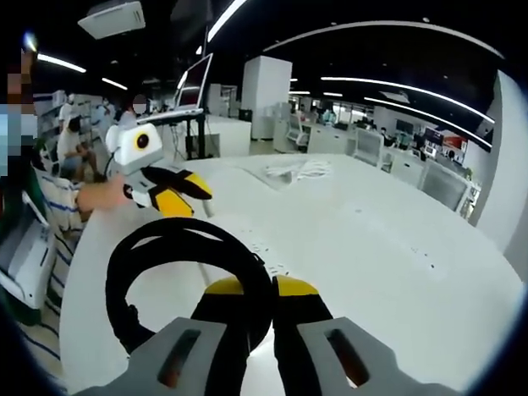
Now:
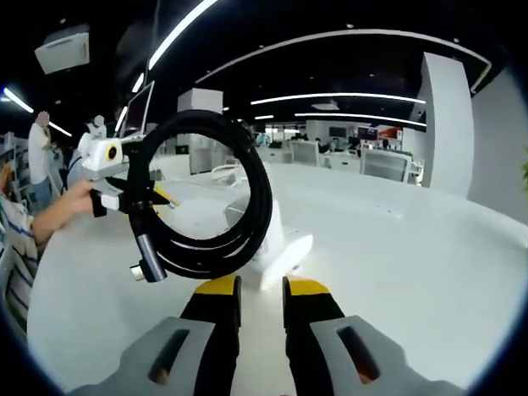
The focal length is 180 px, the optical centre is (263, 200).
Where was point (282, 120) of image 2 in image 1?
[350, 101]
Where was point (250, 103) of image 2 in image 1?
[320, 78]
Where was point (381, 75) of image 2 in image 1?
[453, 79]
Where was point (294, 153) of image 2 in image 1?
[358, 141]
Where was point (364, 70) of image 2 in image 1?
[437, 69]
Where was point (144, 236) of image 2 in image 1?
moved
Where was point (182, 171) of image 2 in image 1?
[241, 139]
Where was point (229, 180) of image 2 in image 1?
[286, 176]
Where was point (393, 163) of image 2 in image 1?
[453, 182]
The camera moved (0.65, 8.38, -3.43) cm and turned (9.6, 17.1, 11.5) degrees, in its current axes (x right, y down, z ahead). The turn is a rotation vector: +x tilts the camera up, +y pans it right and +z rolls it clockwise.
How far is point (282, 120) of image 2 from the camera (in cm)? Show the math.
Match in image 1: (350, 101)
Lens distortion: too large to triangulate
Depth ≈ 512.5 cm
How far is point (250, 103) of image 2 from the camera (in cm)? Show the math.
Match in image 1: (320, 78)
Lens distortion: too large to triangulate
Depth ≈ 513.7 cm
